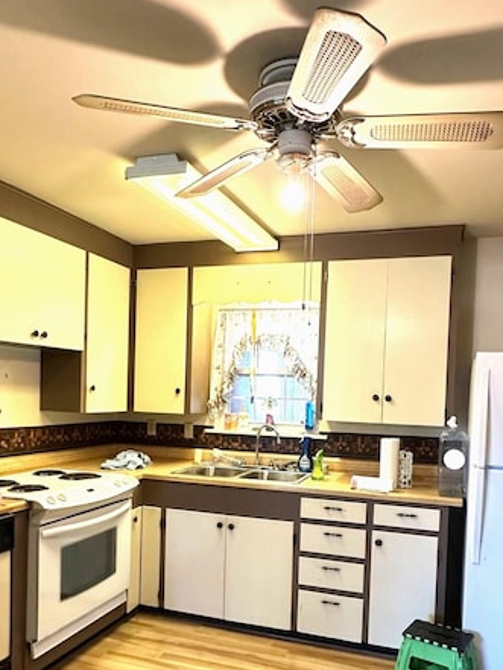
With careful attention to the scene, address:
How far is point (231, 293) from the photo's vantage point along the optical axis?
3.69m

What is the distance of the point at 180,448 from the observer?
3.78 metres

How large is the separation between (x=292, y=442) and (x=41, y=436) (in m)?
1.60

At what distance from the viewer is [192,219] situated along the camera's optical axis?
288 cm

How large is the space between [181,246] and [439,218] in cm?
167

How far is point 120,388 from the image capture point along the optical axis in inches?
143

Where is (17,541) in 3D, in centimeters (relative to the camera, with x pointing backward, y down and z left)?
(-226, 92, 103)

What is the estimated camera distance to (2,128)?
2207 mm

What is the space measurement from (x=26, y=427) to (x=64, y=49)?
87.1 inches

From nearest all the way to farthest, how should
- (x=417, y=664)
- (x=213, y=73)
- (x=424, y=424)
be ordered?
1. (x=213, y=73)
2. (x=417, y=664)
3. (x=424, y=424)

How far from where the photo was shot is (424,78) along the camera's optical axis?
1730 mm

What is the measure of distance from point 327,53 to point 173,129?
0.94 meters

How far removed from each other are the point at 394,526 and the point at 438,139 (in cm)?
192

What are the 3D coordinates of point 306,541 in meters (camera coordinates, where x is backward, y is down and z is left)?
(-2.79, 1.16, -0.31)

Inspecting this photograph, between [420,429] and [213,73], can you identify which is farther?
[420,429]

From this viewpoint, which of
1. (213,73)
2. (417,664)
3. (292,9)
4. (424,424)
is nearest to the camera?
(292,9)

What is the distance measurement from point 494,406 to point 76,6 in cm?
222

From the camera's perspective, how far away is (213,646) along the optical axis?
271cm

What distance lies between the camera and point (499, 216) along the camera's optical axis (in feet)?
9.67

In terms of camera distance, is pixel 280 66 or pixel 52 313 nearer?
pixel 280 66

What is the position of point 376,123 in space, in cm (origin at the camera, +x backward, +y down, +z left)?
(-154, -56, -35)

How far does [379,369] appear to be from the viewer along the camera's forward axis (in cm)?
317

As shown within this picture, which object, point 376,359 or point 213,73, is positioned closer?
point 213,73
